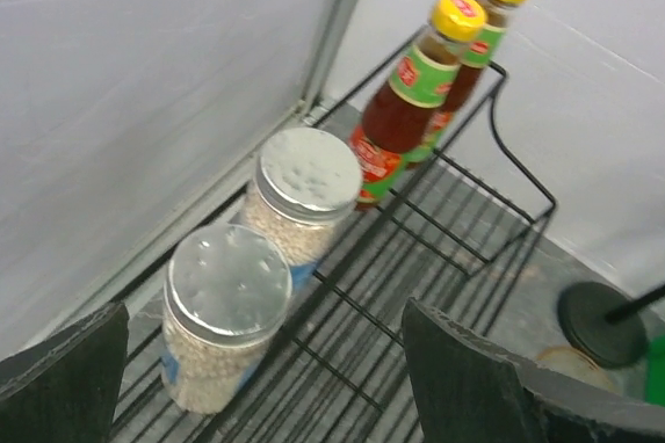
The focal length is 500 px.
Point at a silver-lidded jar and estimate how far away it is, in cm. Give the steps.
Pixel: (303, 188)
Endpoints: (253, 175), (337, 226)
Span in pixels = √((337 − 253)² + (226 − 175)²) = 98 px
Real span ≈ 5.3 cm
Depth = focal length × real span ÷ span in pixels = 500 × 5.3 ÷ 98 = 27.0 cm
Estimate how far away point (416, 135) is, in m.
0.373
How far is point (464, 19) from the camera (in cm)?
30.2
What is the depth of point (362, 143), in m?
0.394
